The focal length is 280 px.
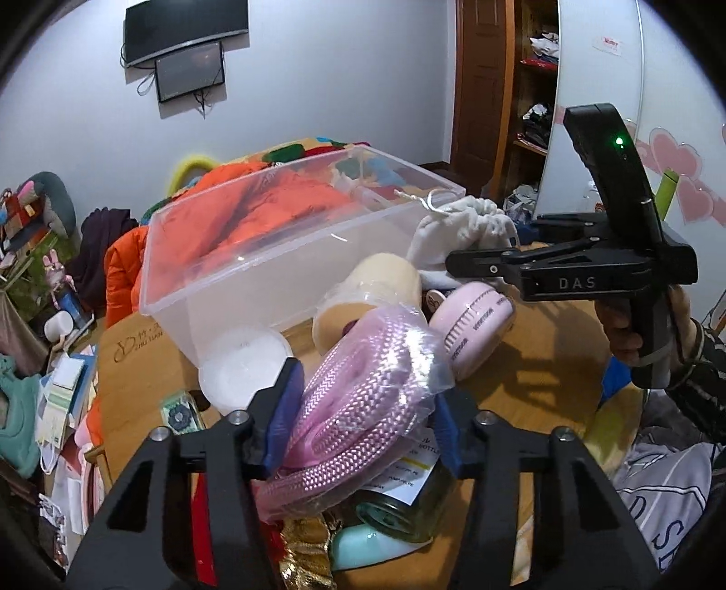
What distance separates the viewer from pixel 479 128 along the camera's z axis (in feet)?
6.195

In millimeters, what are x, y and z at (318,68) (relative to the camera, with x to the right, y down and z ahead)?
(-293, -1462, 1361)

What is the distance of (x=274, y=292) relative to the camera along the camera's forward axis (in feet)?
0.580

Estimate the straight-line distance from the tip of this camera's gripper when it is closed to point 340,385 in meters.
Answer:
0.034

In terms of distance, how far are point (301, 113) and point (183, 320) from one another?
1852mm

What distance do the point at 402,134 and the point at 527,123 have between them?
3.681ft

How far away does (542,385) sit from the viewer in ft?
0.550

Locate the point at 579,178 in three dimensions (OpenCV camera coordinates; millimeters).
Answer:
(989, -525, 910)

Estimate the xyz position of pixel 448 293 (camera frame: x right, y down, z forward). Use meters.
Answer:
(0.060, 0.000, 0.192)

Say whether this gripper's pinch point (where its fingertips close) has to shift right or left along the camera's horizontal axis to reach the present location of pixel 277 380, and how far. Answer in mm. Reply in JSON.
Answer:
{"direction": "left", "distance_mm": 32}

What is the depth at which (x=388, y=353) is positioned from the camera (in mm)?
99

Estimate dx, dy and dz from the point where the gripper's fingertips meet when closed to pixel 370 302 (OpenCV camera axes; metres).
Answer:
(0.004, -0.030, 0.008)

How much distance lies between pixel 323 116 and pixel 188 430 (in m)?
1.977

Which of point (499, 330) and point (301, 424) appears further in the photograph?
point (499, 330)

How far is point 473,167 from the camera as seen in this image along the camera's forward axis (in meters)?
2.154

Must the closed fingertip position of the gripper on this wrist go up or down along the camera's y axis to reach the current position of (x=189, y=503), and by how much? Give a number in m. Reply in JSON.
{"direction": "down", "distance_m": 0.028}

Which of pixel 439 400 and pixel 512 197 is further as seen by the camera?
pixel 512 197

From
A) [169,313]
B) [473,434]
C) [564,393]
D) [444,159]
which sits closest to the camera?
[473,434]

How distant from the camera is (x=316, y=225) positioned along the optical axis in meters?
0.316

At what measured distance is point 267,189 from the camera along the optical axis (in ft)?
0.904

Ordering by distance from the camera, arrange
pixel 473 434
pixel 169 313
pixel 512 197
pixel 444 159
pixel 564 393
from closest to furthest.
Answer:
pixel 473 434 → pixel 169 313 → pixel 564 393 → pixel 512 197 → pixel 444 159

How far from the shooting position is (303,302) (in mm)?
199

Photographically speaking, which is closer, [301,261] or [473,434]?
[473,434]

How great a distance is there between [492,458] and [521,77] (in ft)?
5.603

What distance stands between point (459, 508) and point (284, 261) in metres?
0.181

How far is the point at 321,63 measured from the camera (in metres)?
1.348

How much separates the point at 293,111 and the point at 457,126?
1.458m
